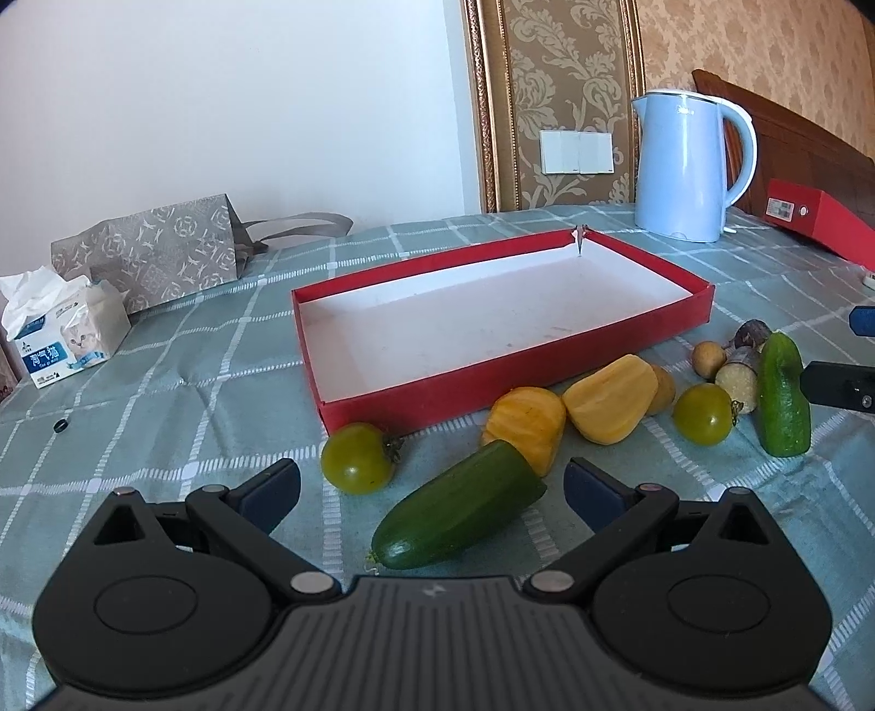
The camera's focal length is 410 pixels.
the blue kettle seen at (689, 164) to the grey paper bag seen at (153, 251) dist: 0.76 meters
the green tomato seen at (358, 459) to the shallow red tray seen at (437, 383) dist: 0.06 meters
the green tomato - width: 0.03 meters
